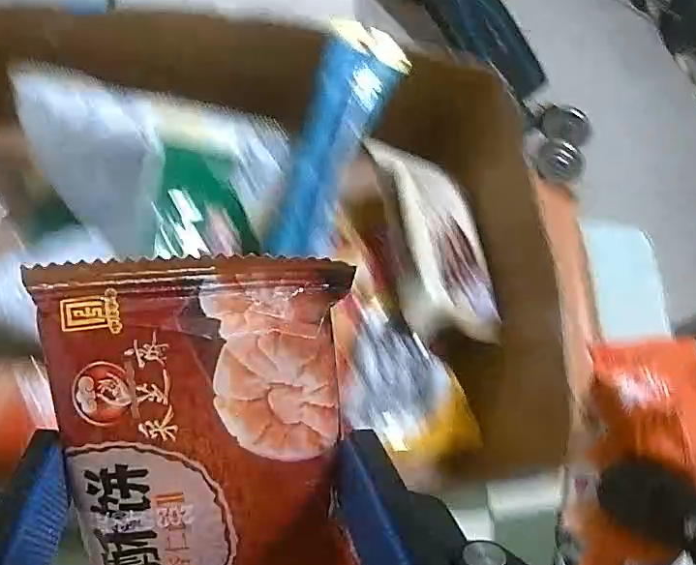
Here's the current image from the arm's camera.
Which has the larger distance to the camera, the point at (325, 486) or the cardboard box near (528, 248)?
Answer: The cardboard box near (528, 248).
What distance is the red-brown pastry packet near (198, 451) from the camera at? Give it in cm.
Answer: ~10.6cm.
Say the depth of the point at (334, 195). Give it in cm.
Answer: ~31.5cm.
